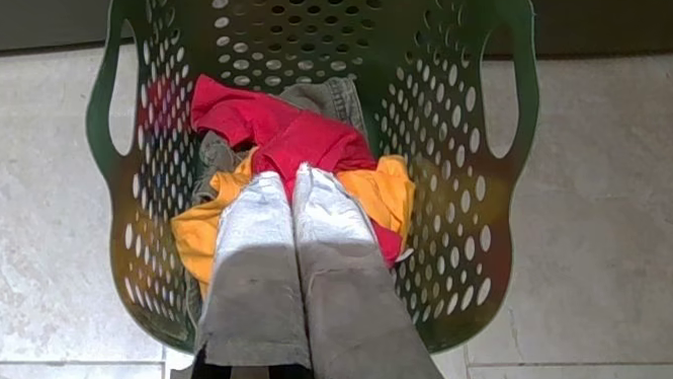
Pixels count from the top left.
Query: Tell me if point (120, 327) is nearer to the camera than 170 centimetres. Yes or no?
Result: yes
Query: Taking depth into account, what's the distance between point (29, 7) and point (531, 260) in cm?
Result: 65.8
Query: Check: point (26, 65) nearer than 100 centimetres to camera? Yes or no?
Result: yes
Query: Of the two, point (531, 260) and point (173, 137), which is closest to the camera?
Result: point (173, 137)
